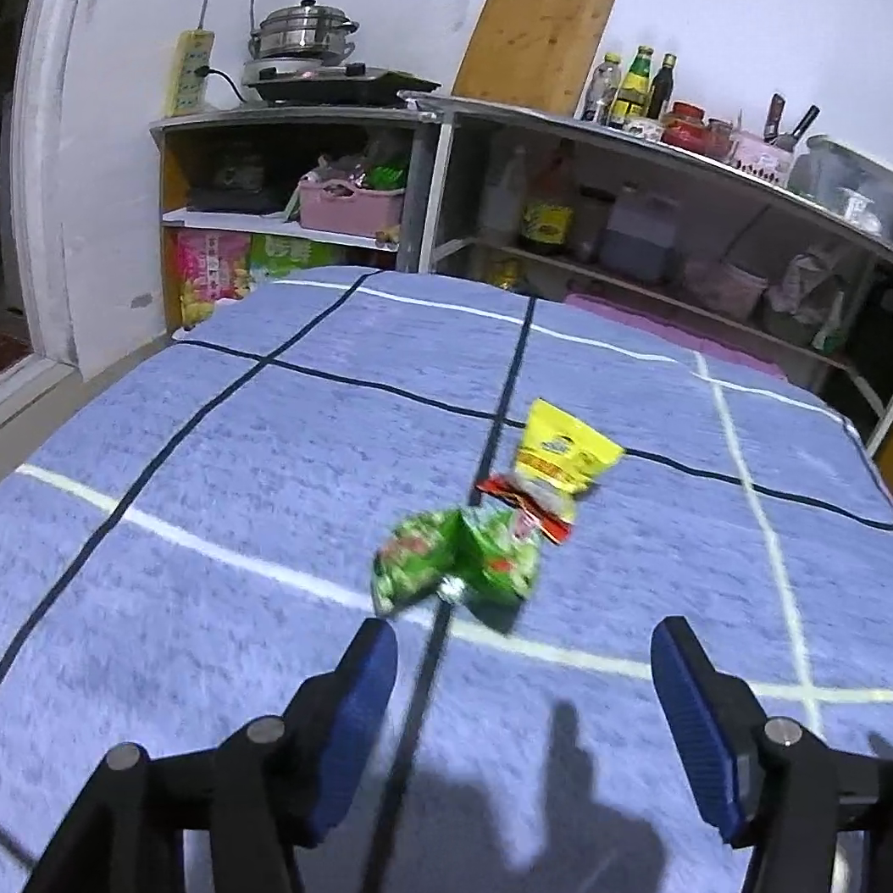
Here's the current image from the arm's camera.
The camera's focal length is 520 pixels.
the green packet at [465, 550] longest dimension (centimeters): 6.8
